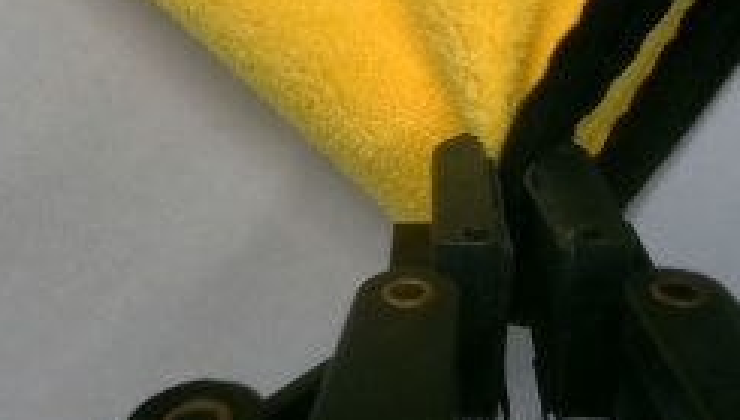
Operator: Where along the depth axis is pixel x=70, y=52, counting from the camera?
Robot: ~14.8 centimeters
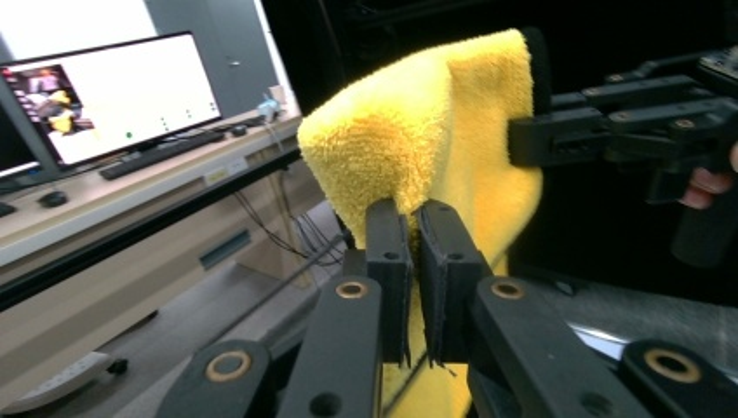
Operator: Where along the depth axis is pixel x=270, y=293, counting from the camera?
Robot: ~173.5 centimeters
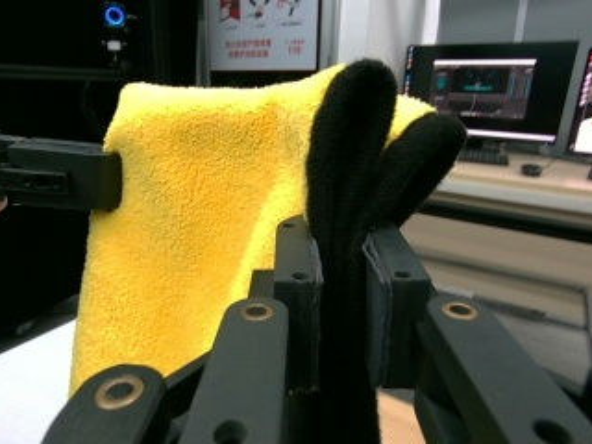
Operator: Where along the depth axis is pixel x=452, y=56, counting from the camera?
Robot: ~160.3 centimeters
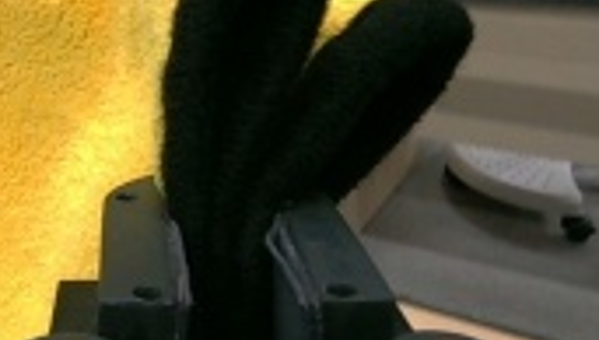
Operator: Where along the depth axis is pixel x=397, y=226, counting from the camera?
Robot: ~189.2 centimeters
